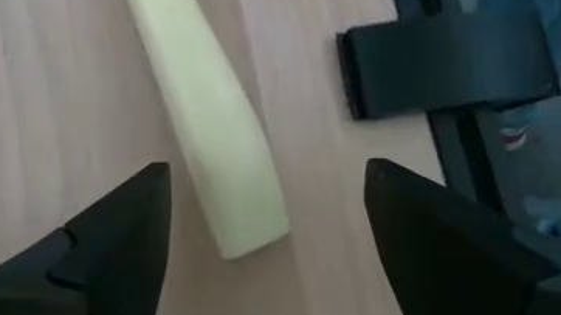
viewer distance to the pale yellow handle = 5 in
black bracket (x, y) = (447,59)
